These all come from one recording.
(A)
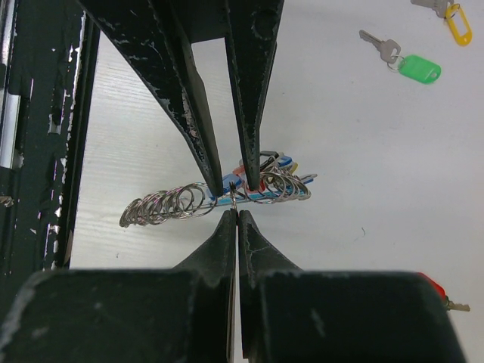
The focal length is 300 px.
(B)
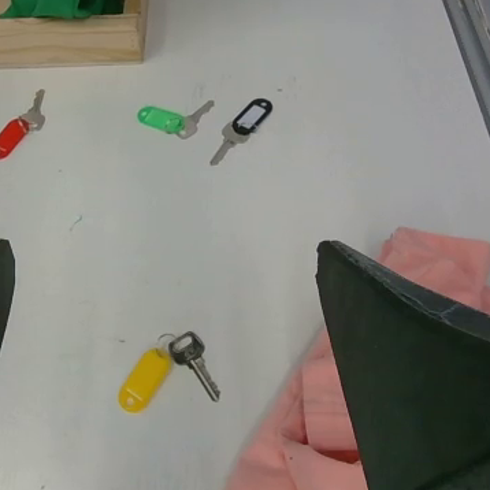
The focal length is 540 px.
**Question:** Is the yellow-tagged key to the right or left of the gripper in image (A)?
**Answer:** right

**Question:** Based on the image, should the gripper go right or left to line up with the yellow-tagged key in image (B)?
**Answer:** left

